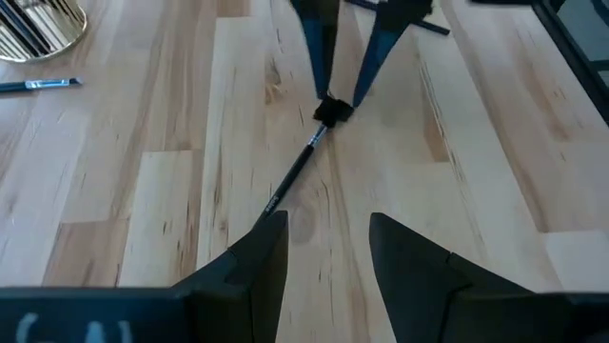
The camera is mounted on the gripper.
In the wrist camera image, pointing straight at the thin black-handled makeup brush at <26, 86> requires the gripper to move up.
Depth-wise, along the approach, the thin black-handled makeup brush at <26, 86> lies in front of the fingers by 15.0 centimeters.
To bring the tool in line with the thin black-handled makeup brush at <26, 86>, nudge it left.
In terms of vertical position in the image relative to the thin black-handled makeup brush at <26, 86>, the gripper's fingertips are further down.
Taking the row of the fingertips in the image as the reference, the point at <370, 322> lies below it.
